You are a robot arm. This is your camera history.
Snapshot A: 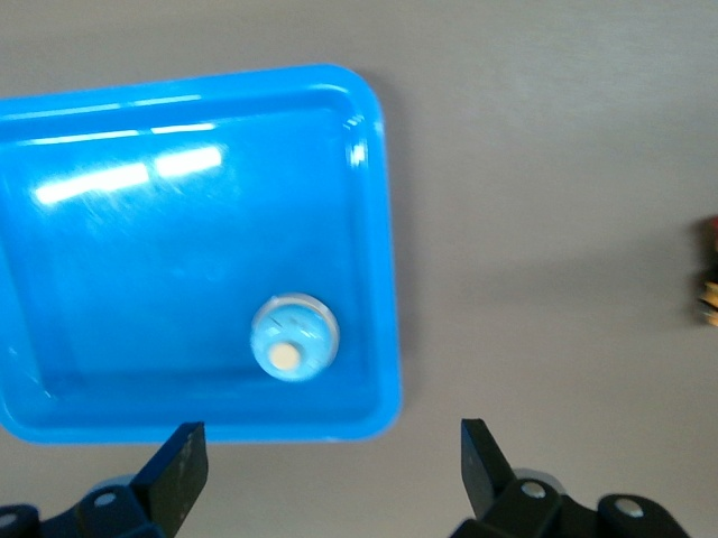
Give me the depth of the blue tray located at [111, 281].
0.339 m

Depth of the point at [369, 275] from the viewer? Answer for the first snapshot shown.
0.293 m

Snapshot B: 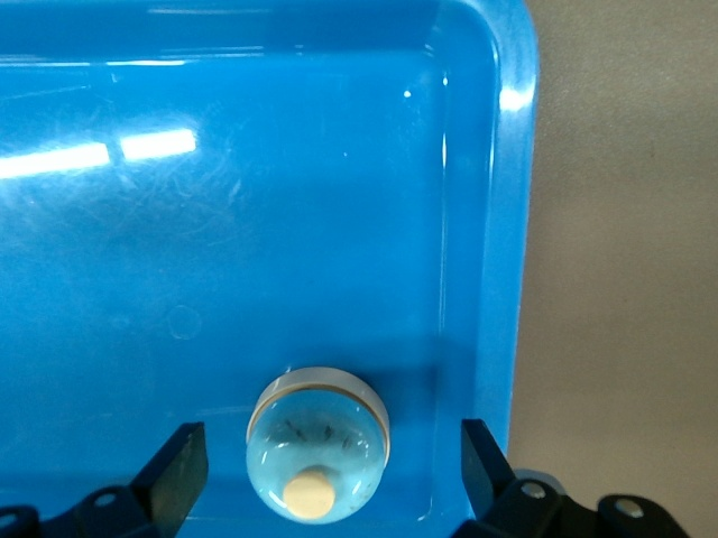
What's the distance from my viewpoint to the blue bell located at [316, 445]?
0.165 m

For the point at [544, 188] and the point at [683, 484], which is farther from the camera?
The point at [683, 484]

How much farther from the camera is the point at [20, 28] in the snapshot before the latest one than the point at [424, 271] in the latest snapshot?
0.117 m

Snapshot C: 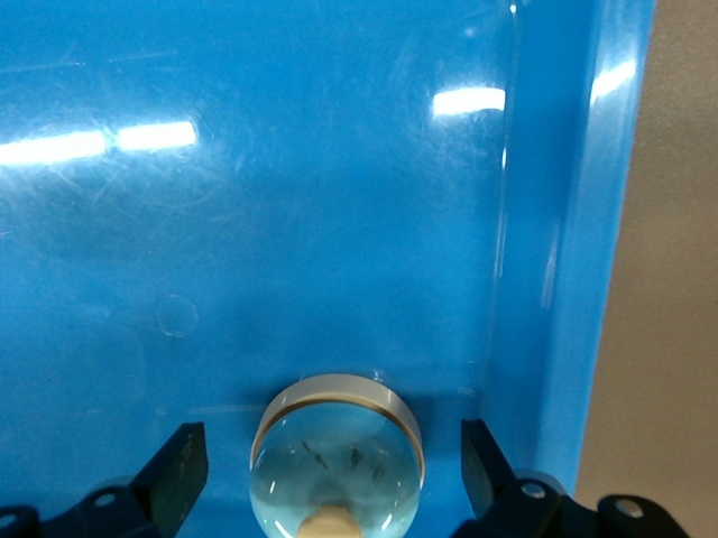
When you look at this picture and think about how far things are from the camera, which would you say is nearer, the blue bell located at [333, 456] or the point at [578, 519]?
The point at [578, 519]

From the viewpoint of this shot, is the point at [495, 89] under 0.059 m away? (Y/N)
N

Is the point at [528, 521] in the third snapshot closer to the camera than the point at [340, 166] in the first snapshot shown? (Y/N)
Y

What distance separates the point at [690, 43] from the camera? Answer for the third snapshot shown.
0.131 m

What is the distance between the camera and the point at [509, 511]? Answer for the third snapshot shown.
0.097 m

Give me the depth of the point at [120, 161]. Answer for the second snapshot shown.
0.174 m

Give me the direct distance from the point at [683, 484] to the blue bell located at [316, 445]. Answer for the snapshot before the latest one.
0.182 m

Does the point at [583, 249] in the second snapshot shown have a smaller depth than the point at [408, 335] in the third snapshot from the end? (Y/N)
Y

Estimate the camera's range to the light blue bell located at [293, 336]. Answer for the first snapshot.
0.298 m

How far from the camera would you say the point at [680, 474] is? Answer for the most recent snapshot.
0.171 m

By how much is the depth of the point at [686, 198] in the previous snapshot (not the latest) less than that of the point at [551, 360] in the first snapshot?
0.155 m

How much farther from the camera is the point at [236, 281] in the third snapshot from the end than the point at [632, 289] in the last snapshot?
0.179 m

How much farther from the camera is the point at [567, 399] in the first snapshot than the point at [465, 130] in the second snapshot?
0.181 m

